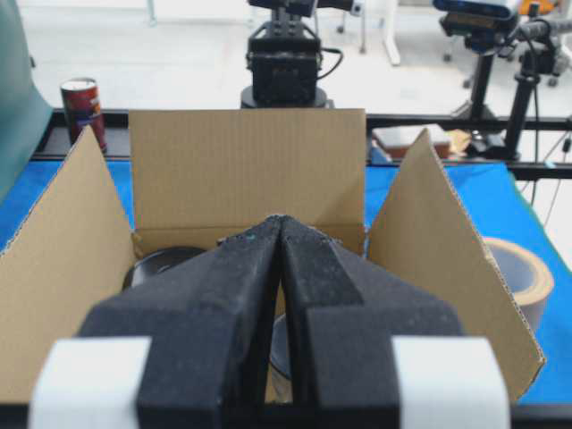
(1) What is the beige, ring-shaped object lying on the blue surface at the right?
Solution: It is a roll of tape.
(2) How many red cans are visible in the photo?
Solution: There is one red can visible.
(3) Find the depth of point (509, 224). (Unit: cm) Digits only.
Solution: 61
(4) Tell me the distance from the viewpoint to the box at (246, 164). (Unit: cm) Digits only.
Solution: 47
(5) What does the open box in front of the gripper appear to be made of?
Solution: Brown cardboard
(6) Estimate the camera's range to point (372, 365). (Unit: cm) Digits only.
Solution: 7
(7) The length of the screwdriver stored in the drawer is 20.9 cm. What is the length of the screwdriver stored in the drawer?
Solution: The screwdriver is 20.9 cm long.
